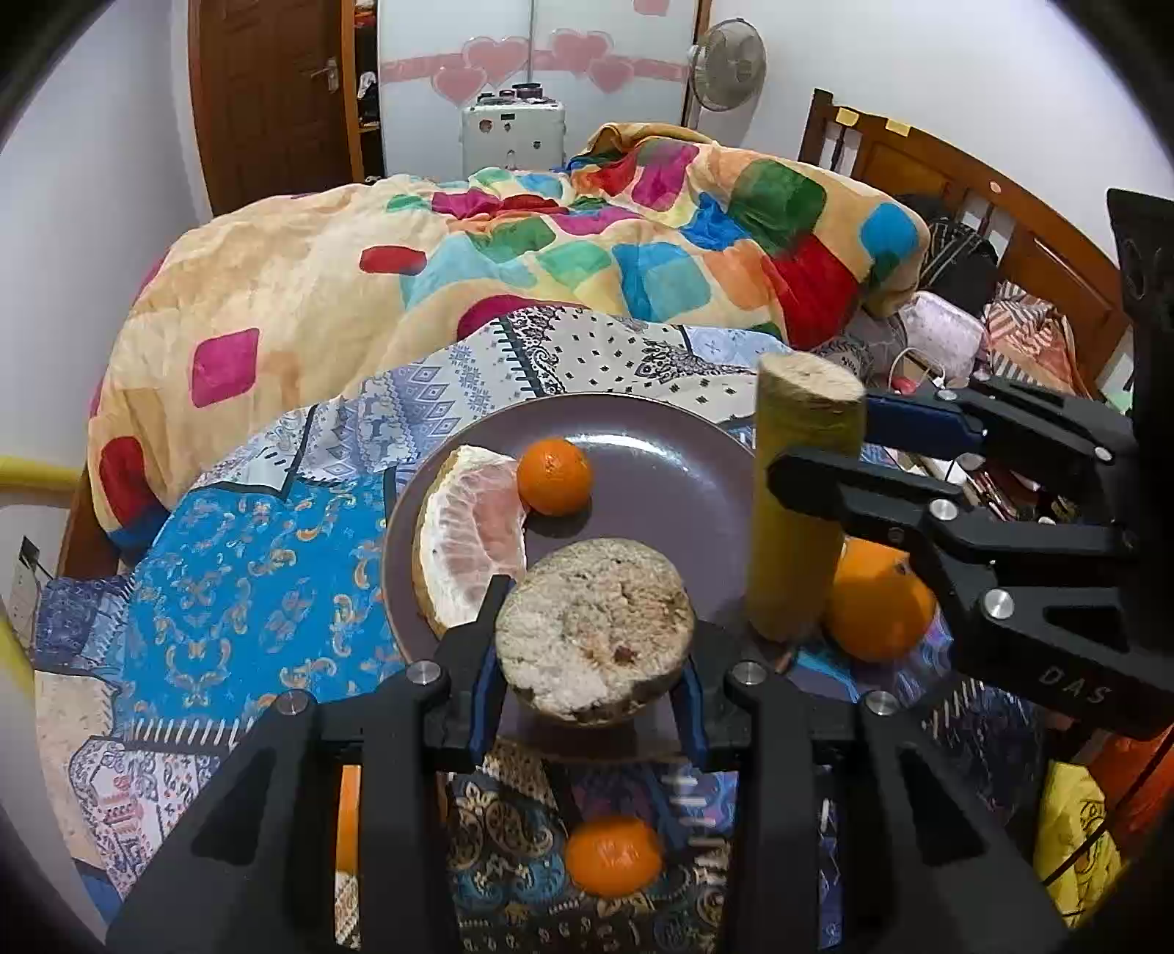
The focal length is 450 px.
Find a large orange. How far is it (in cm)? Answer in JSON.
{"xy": [877, 605], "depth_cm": 15.9}
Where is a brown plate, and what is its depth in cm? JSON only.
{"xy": [660, 470], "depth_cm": 24.4}
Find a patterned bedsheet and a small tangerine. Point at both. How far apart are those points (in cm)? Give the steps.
Patterned bedsheet: at (243, 587), depth ≈ 18.4 cm
Small tangerine: at (555, 475), depth ≈ 20.7 cm
Offset in the image plane ≈ 18.0 cm
Depth offset = 20.7 − 18.4 = 2.3 cm
Distance = √(offset in the image plane² + depth offset²) = √(18.0² + 2.3²) = 18.1 cm
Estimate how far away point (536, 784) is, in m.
0.14
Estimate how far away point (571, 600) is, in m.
0.08
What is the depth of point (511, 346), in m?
0.36
